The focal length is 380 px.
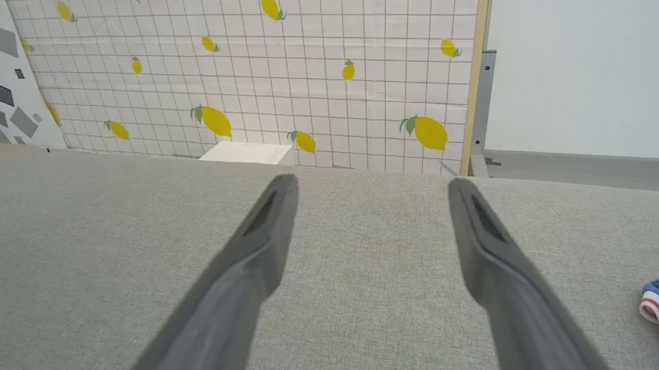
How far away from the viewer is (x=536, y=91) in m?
0.971

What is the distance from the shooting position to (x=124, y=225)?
15.96 inches

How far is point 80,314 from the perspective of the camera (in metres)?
0.310

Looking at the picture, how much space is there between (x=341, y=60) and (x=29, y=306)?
2.450ft

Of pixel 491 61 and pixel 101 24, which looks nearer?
pixel 491 61

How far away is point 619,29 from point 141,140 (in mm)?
1354

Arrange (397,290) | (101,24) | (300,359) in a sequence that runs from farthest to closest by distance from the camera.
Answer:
1. (101,24)
2. (397,290)
3. (300,359)

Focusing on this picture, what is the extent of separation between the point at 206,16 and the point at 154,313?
825 mm

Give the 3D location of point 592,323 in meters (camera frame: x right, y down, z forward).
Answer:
(0.186, 0.098, 0.263)

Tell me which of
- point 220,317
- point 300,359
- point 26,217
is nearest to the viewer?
point 220,317

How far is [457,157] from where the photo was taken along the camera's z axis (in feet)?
3.093

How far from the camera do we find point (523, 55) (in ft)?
3.060

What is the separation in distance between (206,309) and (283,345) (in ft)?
0.724

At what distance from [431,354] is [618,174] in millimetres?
1091

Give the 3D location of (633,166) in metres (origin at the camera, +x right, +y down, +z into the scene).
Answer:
(0.856, -0.049, 1.004)

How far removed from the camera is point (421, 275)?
1.033ft

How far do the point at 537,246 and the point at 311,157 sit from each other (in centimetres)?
77.5

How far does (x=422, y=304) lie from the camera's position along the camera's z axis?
290mm

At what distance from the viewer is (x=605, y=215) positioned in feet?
1.216

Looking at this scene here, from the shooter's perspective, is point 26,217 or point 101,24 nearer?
point 26,217

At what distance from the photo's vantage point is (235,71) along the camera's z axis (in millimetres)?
991

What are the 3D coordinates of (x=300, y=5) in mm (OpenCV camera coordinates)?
(-66, -415, 857)
